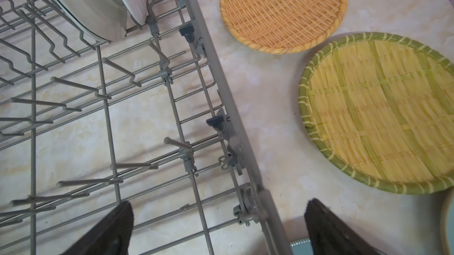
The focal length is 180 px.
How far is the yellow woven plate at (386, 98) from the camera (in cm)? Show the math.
True size: about 17.5 cm
Edge pixels: (386, 33), (386, 190)
Size in the image = 190 - 33 = 157 px
Distance = focal length * true size / size in the image = 180 * 17.5 / 157 = 20.1 cm
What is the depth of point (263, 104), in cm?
24.1
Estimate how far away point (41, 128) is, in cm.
27.7
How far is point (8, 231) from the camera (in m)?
0.239
